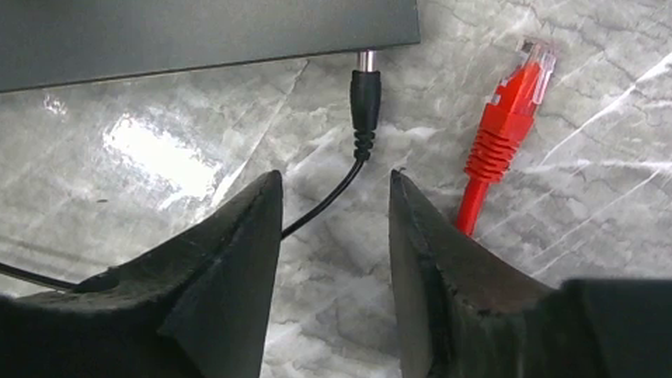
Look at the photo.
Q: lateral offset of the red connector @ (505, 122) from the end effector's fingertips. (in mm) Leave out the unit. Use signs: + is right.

48

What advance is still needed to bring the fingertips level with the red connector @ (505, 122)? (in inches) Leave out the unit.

0.6

